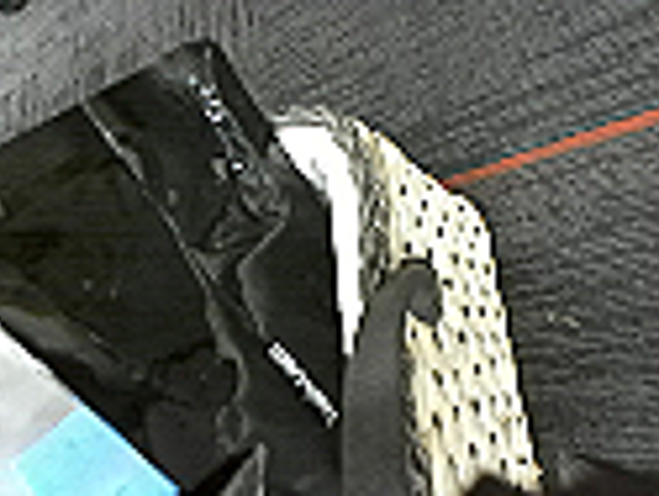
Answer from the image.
The extra depth of point (582, 124) over the packet at pixel (134, 266) is 12.8 centimeters.
The camera depth at point (545, 277) is 28.8 centimeters.
Looking at point (318, 245) and point (561, 350), what sits nearer the lens is point (318, 245).
Looking through the camera, point (556, 139) is about 29.8 centimeters away.
Comparing how far point (392, 166) and point (519, 213) are from the camera, the nearer is point (392, 166).
A straight line from the packet at pixel (134, 266) to point (318, 245) would be 7.6 centimeters long.
